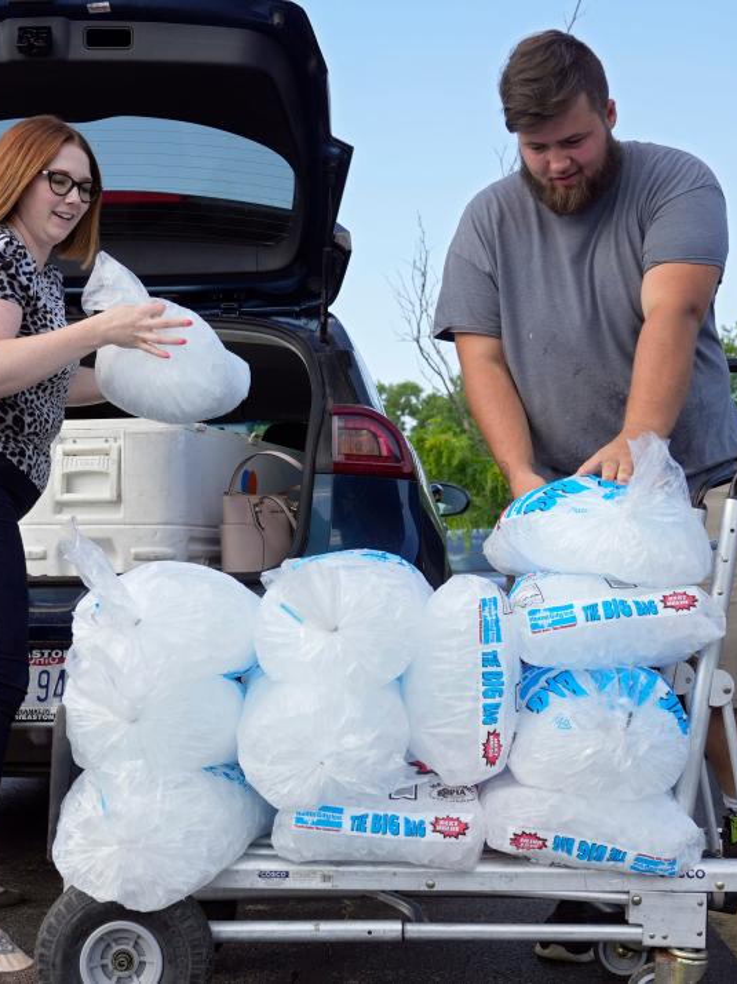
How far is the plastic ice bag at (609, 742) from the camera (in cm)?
234.2
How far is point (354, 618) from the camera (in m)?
2.328
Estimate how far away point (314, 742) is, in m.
2.295
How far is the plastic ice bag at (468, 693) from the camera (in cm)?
233.6
